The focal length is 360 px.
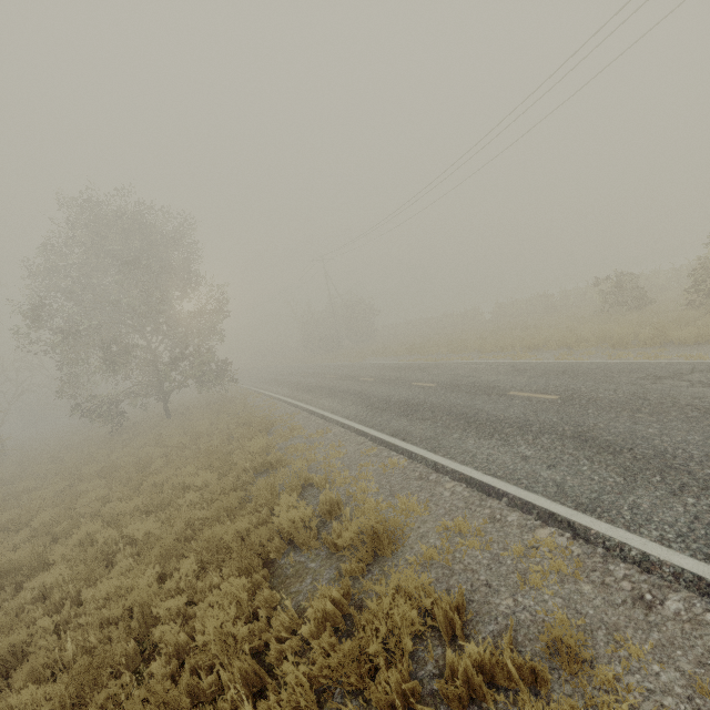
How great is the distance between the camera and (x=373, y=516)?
5.05 metres

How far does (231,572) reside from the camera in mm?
5352

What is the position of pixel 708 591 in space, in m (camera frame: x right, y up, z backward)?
(3.35, -2.25, -3.37)

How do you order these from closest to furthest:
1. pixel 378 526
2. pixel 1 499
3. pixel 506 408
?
pixel 378 526
pixel 506 408
pixel 1 499

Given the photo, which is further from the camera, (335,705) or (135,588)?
(135,588)

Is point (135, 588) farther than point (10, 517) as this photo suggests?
No

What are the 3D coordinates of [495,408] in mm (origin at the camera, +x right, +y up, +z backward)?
(3623, -1389, -9164)

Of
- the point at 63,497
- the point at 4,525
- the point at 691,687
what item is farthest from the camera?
the point at 63,497

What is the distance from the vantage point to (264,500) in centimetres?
737

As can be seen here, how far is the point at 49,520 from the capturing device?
9.85 meters

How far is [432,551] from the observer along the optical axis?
4.82 meters

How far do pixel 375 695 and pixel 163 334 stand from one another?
2311 cm

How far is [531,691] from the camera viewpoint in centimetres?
303

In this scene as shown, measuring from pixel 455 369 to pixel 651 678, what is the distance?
12.6 metres

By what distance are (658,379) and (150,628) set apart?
11.0 m

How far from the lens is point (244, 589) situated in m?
4.83

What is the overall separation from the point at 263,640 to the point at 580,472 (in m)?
5.11

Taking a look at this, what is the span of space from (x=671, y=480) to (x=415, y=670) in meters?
4.15

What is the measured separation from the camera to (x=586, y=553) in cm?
426

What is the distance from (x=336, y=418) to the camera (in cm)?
1286

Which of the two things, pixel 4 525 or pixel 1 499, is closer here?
pixel 4 525

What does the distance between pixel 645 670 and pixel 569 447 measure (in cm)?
380
